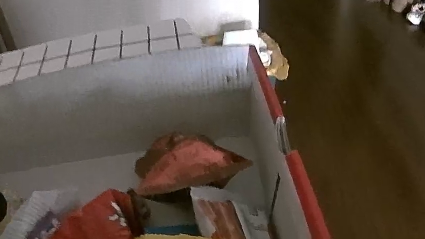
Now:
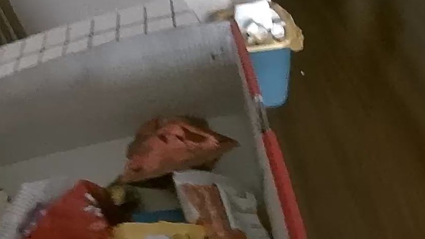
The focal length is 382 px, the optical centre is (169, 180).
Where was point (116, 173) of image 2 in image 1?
[127, 186]
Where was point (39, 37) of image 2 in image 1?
[40, 48]
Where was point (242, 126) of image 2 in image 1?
[252, 147]
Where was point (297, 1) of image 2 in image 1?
[283, 30]
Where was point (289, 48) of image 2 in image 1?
[275, 77]
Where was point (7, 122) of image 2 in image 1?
[14, 129]
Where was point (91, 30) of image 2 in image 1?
[94, 45]
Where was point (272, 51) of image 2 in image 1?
hidden
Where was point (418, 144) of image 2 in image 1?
[396, 174]
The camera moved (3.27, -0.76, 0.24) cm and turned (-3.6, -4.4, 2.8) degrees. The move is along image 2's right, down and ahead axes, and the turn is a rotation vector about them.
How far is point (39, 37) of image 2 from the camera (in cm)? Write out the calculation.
Same point in image 1: (40, 48)
Lens distortion: too large to triangulate
Estimated depth ~ 52.6 cm
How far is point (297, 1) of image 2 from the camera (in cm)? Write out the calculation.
Same point in image 1: (283, 30)
Lens distortion: too large to triangulate
Estimated depth ~ 166.8 cm
